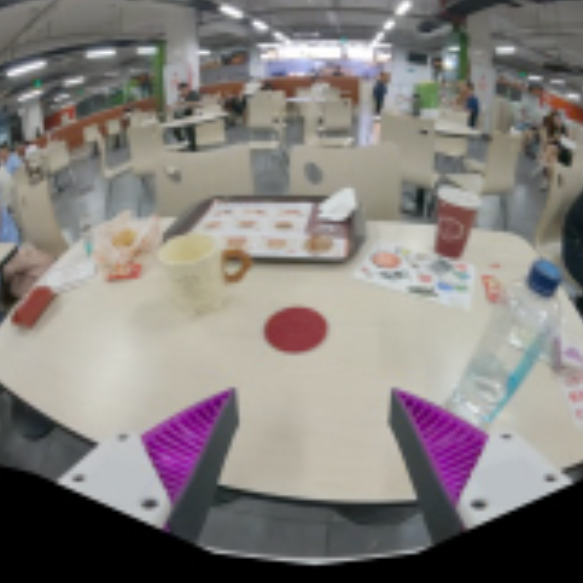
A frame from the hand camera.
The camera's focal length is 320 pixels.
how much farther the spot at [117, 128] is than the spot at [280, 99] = 1.67 m.
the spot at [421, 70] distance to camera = 5.98 m.
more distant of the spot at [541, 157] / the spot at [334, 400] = The spot at [541, 157].
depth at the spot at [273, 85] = 6.03 m.
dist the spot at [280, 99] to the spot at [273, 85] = 3.19 m.
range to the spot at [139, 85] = 5.74 m.
